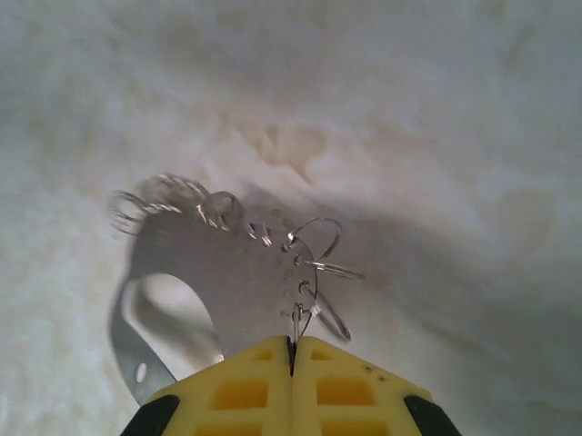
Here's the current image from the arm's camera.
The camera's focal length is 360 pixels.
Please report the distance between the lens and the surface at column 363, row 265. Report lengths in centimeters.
15.2 cm
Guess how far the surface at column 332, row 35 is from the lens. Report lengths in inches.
7.6 in
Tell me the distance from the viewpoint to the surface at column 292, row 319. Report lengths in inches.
6.1 in
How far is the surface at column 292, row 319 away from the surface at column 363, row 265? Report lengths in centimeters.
3.8 cm
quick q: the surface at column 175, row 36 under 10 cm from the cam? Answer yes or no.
no
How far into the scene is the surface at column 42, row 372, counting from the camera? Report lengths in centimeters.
21.9 cm
